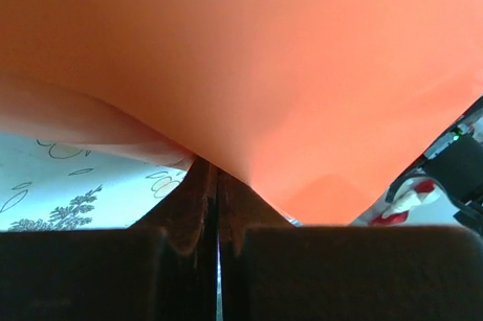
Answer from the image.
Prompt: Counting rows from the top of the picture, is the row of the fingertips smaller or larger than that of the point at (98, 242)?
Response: smaller

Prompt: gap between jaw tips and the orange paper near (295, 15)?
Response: around 62 millimetres

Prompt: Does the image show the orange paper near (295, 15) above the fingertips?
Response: yes

